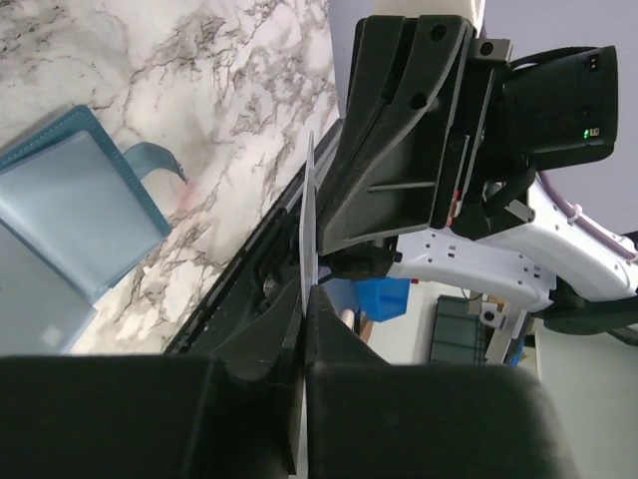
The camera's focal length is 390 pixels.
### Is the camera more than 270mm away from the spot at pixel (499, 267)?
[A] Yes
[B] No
A

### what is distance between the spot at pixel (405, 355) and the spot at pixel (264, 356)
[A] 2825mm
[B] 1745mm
A

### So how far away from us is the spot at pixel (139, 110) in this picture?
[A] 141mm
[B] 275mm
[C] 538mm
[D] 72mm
B

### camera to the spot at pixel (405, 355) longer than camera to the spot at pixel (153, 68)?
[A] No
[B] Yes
B

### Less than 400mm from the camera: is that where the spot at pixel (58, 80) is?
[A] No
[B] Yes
B

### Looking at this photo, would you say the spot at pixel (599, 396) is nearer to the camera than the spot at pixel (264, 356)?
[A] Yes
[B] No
B

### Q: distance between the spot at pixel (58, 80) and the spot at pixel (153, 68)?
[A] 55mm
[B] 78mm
B

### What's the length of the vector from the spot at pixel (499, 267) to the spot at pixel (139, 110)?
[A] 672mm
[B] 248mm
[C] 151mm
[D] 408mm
D

